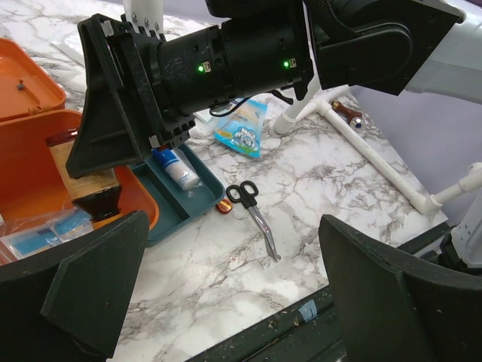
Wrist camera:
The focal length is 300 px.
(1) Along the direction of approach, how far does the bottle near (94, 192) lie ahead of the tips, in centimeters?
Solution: 7.5 cm.
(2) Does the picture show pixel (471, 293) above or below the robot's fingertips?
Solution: Pixel (471, 293) appears below the robot's fingertips in the picture.
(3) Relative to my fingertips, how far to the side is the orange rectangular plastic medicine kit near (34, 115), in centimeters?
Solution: Close to 19.6 cm to the left.
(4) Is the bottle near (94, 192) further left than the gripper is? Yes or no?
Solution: Yes.
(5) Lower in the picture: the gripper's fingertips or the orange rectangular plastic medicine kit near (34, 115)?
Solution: The gripper's fingertips are lower in the picture.
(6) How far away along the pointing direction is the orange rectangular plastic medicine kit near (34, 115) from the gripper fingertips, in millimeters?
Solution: 152 mm forward.
